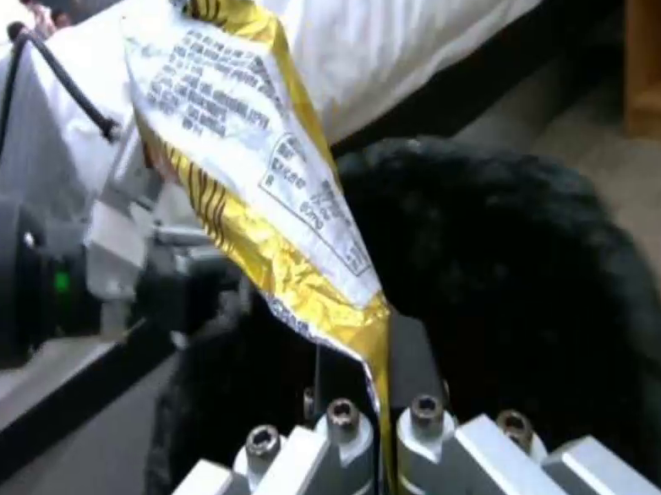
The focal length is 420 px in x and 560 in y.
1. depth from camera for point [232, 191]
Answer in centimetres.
8.8 cm
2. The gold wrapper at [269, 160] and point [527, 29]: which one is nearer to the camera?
The gold wrapper at [269, 160]
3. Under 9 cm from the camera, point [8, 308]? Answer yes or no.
No
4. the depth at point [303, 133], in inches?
3.7 in
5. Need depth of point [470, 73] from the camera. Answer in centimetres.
82.2 cm
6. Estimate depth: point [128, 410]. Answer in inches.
26.0 in
